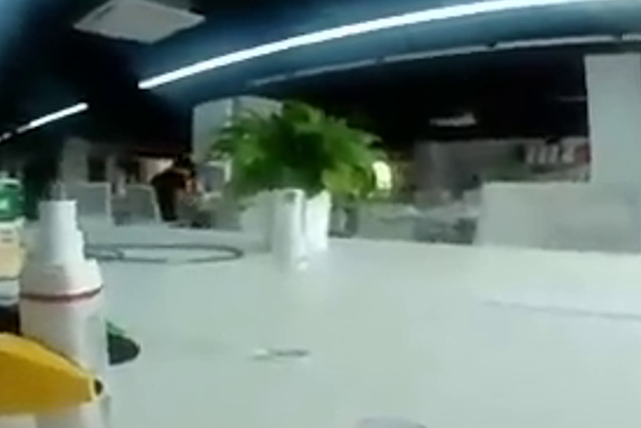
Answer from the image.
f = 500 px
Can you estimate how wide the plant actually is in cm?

~16.5 cm

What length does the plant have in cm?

~34.0 cm

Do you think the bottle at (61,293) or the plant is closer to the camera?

the bottle

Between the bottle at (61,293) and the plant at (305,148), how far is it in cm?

~80.9 cm

